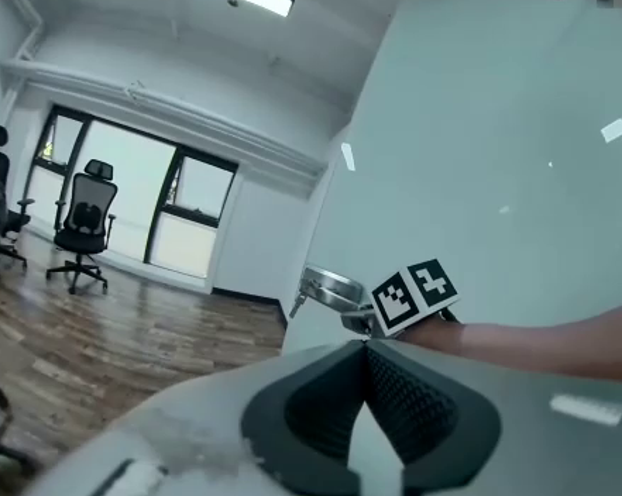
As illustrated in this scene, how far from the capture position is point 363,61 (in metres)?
1.882

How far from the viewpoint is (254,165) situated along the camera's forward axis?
8.531 ft

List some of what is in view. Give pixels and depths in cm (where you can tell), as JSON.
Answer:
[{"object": "door", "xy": [535, 135]}, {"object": "handle", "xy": [326, 288], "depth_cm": 46.7}]

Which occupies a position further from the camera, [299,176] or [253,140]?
[299,176]

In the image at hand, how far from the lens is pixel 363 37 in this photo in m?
1.557

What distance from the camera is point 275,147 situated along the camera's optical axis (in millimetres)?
2282

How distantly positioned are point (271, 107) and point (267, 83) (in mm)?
346

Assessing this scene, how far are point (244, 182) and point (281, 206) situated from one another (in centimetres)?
55.1

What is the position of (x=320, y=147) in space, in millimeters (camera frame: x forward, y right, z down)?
(2709, 98, -1360)

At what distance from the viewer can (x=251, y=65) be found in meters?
2.233

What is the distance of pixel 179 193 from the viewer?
260.7cm

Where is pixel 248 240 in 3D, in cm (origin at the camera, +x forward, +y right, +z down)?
(273.3, -78.8, -9.2)

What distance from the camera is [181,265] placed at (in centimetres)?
273.8

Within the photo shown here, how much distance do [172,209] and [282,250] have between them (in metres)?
1.528

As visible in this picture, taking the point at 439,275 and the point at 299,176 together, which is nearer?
the point at 439,275

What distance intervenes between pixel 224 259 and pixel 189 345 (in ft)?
4.160

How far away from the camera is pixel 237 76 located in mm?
2225

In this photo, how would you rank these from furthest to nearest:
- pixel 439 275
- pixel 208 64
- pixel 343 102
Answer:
1. pixel 343 102
2. pixel 208 64
3. pixel 439 275
